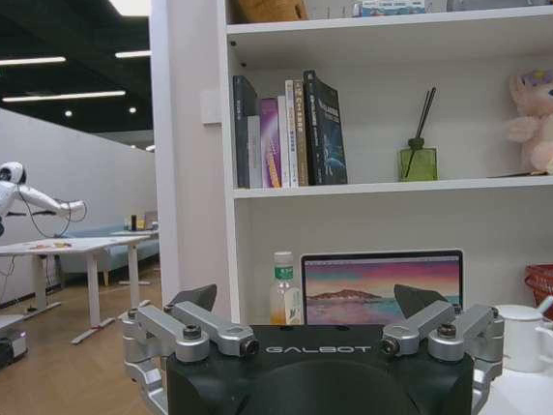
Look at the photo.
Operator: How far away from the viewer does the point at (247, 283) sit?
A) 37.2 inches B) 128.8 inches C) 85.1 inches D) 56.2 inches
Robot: A) 37.2 inches
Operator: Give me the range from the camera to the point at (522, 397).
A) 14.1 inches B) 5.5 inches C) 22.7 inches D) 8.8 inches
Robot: C) 22.7 inches
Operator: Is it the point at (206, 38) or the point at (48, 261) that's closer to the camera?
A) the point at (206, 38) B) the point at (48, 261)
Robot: A) the point at (206, 38)
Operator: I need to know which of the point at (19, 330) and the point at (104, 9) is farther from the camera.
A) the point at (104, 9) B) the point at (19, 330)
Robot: A) the point at (104, 9)
